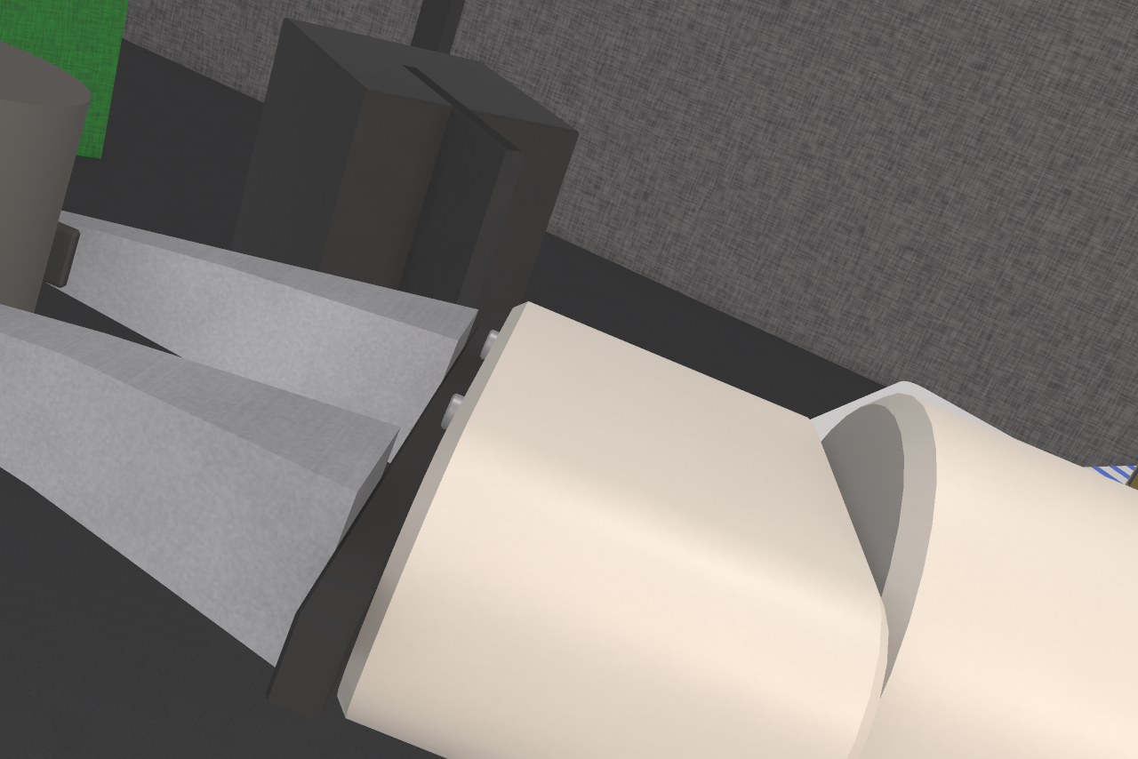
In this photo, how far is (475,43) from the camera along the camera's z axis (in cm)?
332.6

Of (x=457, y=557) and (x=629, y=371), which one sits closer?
(x=457, y=557)

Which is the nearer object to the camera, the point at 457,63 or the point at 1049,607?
the point at 1049,607

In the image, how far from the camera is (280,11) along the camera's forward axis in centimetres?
351.4

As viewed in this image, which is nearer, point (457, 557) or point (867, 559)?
point (457, 557)

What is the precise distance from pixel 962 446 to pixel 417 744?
81 mm

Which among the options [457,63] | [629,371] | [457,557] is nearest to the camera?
[457,557]

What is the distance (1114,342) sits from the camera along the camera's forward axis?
2.96 m

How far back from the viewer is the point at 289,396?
0.15 metres

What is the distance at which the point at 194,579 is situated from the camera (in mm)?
136

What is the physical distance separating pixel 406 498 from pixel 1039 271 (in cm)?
309.8

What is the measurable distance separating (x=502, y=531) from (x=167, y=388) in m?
0.04

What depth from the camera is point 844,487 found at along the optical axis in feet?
0.57

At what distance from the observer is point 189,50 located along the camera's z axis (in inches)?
144.24

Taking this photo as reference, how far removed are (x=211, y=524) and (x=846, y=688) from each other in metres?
0.07

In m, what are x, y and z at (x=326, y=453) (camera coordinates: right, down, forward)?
(-0.028, 0.009, 0.133)

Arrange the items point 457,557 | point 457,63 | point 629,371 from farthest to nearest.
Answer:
point 457,63, point 629,371, point 457,557

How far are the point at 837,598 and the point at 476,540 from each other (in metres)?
0.04

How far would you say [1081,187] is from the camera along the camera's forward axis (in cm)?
288.0

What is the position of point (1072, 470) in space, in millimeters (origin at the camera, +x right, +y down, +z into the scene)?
(72, 13, 164)

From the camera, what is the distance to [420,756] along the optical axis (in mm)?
1386

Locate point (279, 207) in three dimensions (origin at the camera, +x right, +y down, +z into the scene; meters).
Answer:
(-0.520, -0.309, 2.065)
